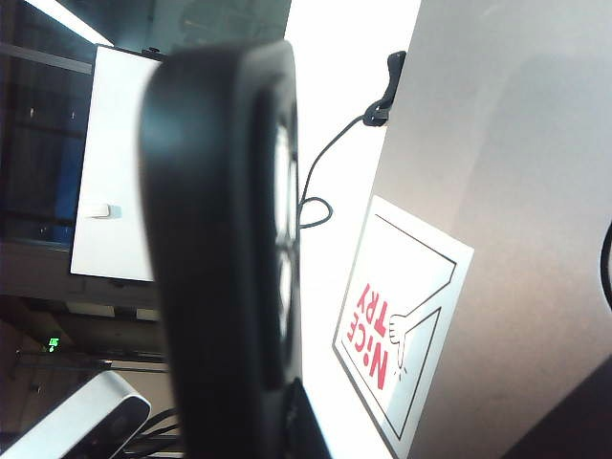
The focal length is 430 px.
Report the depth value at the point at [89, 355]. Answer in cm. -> Roughly 466.3 cm.
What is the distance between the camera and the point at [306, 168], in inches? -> Roughly 18.4 in.
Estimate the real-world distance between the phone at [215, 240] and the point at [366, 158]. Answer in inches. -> Roughly 10.4 in.
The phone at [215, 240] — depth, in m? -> Roughly 0.059 m.
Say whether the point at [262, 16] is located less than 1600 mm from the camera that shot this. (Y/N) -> N.
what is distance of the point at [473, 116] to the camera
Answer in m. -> Roughly 0.164 m.
